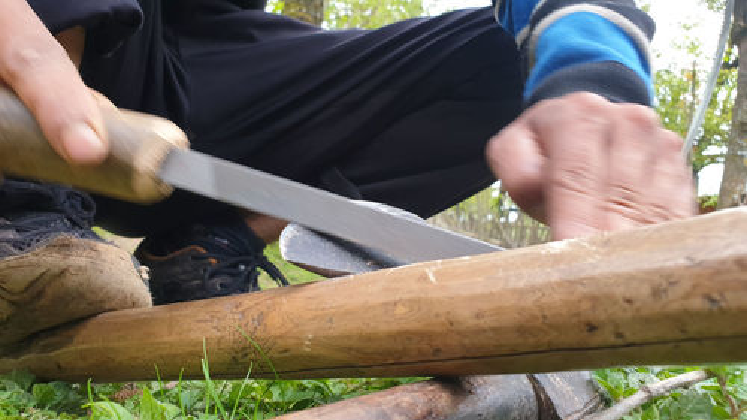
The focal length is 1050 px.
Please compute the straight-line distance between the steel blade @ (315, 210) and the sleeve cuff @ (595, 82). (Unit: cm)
Approximately 19.0 cm.
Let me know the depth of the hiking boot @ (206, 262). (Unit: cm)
Approximately 85.2 cm.
